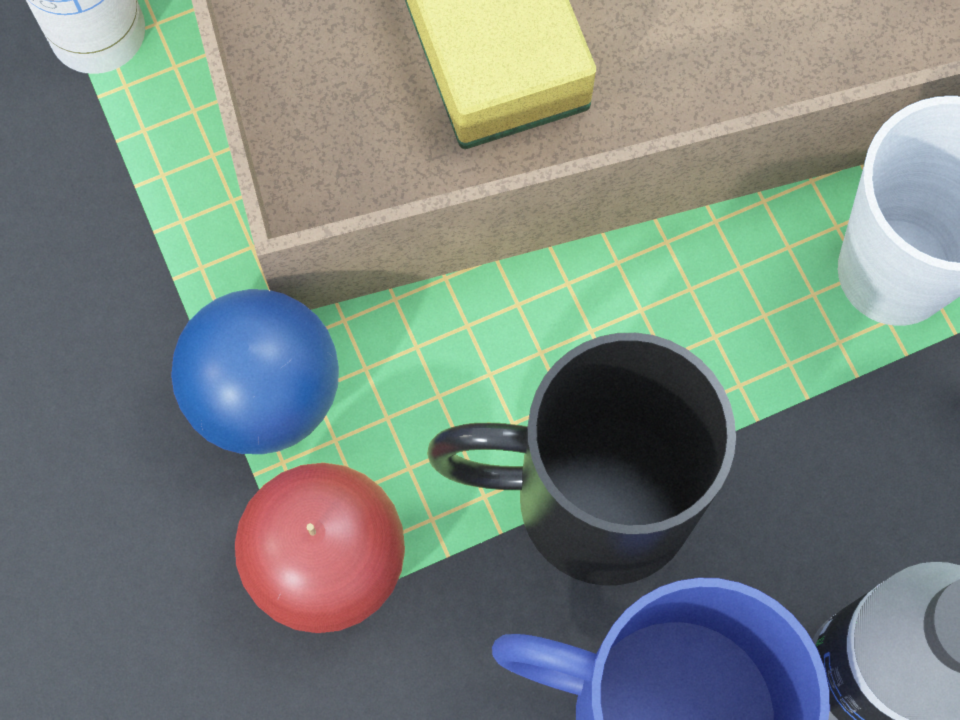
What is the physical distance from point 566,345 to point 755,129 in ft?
0.400

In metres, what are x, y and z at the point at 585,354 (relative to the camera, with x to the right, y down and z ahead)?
(0.038, -0.002, 0.576)

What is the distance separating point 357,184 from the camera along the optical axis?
2.319ft

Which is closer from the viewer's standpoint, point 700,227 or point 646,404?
point 646,404

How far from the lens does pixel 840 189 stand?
70.9 cm

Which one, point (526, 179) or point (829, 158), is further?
point (829, 158)

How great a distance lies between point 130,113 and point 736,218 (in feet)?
0.894

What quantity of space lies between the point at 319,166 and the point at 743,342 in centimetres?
20.0

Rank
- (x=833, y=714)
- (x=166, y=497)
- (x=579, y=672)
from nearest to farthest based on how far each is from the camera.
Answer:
(x=579, y=672), (x=833, y=714), (x=166, y=497)

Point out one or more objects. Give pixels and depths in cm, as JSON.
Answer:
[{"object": "cup", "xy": [914, 211], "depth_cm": 69.1}]

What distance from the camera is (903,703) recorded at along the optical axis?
1.782ft

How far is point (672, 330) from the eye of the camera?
0.690m

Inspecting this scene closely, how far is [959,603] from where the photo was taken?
510mm

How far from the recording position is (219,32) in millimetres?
728

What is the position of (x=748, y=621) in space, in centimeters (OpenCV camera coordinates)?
(10.0, 9.7, 60.0)

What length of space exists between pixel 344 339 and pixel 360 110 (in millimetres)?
106

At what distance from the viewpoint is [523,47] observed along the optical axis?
68.4 centimetres

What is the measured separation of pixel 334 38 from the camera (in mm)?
728
